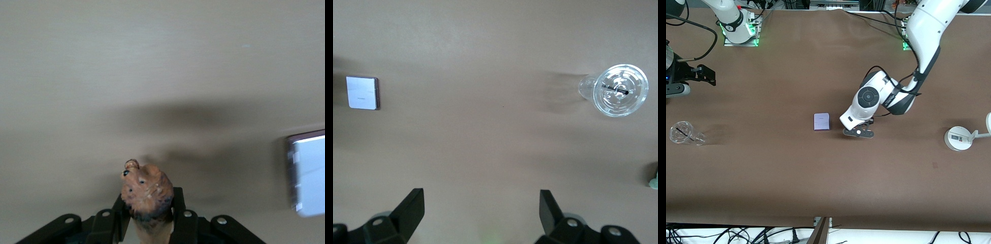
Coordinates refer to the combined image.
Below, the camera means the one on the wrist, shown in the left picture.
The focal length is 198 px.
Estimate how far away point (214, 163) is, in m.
0.206
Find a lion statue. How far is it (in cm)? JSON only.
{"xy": [146, 190], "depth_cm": 11.9}
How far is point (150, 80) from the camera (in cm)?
19.1
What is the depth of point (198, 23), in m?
0.181
